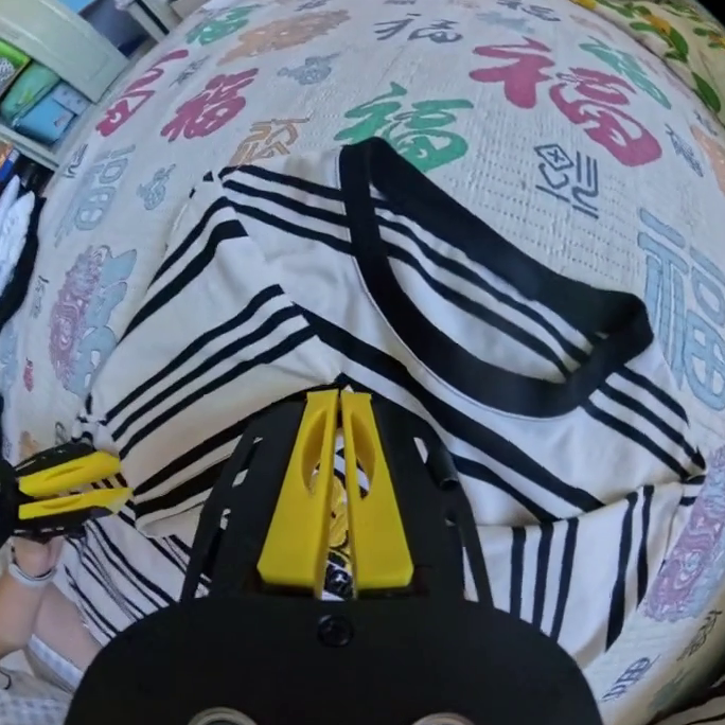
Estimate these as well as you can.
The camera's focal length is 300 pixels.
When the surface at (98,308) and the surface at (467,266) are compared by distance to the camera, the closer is the surface at (467,266).
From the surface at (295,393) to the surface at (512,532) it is 0.169 m.
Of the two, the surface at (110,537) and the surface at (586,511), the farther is the surface at (110,537).
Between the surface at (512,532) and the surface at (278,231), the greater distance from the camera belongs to the surface at (278,231).
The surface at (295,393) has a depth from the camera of 0.186 m.
